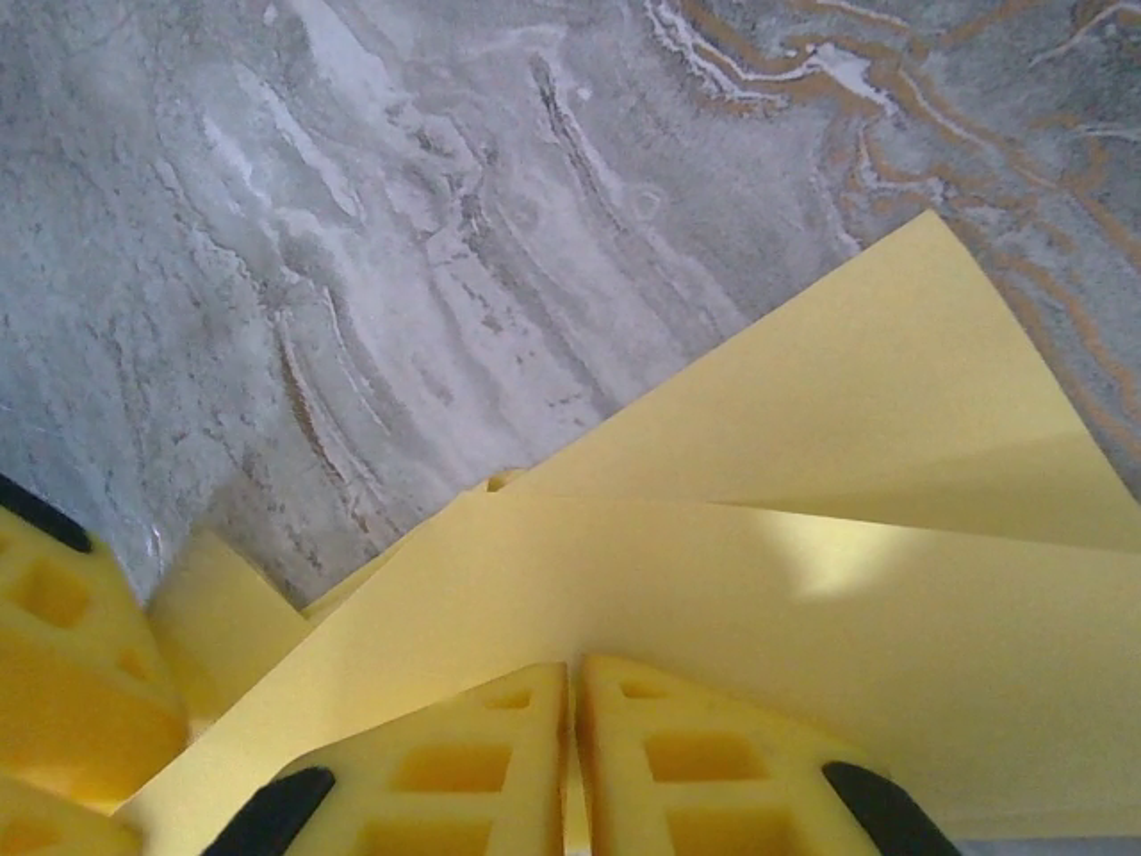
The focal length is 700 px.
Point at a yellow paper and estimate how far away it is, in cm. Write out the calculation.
Location: (894, 396)
Edge pixels: (823, 514), (847, 262)
Size in pixels = √((847 - 823)² + (514 - 262)²) = 253 px
Real size ≈ 3.0 cm
Distance from the camera = focal length × real size / size in pixels = 700 × 3.0 / 253 = 8.3 cm
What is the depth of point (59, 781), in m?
0.100
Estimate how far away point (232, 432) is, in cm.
11.1
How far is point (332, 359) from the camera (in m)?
0.105
